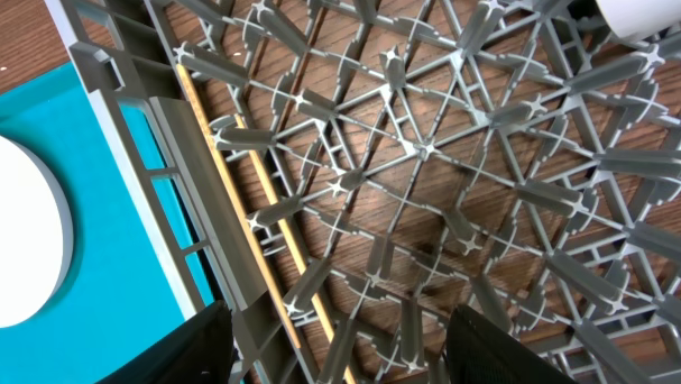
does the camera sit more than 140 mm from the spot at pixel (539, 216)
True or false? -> true
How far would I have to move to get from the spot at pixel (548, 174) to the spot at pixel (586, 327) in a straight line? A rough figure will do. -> 103 mm
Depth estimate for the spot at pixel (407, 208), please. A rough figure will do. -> 277 mm
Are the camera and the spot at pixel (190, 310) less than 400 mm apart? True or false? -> true
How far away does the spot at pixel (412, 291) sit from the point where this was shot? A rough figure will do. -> 284 mm
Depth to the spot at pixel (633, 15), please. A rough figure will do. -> 185 mm
